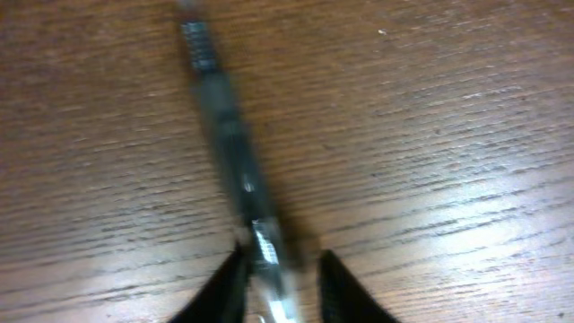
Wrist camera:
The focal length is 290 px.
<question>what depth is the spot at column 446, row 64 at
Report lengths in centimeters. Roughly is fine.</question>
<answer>roughly 8 centimeters</answer>
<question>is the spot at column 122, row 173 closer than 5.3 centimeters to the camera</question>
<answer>nope</answer>
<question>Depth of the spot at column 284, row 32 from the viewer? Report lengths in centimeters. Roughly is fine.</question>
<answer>roughly 7 centimeters</answer>
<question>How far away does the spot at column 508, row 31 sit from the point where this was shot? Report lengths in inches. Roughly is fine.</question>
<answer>roughly 3 inches</answer>
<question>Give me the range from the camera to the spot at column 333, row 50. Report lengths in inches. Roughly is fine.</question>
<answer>roughly 3 inches</answer>
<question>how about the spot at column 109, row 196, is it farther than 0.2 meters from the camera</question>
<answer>nope</answer>
